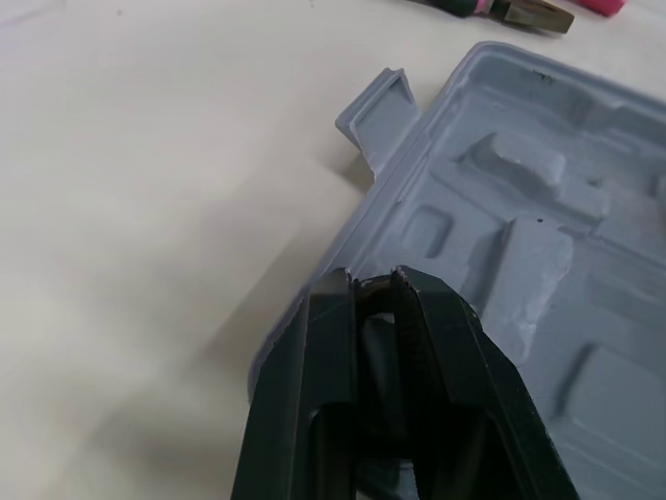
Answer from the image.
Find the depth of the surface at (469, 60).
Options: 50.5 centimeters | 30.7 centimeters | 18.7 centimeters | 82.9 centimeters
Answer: 18.7 centimeters
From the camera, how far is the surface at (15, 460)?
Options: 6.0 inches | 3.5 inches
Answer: 3.5 inches
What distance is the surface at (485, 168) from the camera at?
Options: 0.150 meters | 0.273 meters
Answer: 0.150 meters
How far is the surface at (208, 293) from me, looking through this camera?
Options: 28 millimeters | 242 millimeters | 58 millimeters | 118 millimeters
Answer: 118 millimeters
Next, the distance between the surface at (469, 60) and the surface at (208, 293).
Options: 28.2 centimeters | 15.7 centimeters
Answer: 15.7 centimeters
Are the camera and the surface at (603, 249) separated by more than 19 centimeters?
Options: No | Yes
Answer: No
